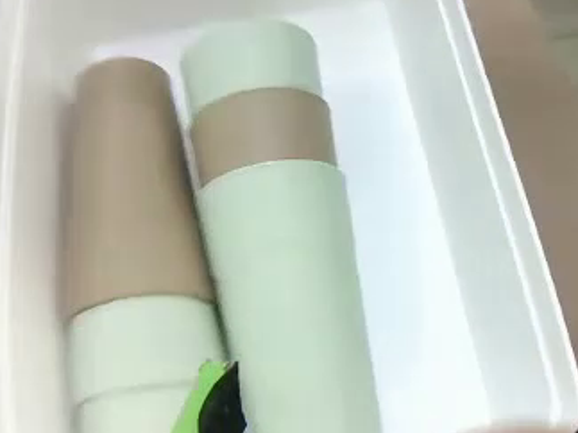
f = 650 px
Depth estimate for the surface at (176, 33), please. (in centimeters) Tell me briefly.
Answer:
About 46.0 centimeters from the camera.
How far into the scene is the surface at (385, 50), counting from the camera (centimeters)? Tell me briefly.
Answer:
Close to 43.9 centimeters.
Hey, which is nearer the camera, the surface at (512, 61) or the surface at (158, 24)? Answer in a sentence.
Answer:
The surface at (158, 24) is the nearer one.
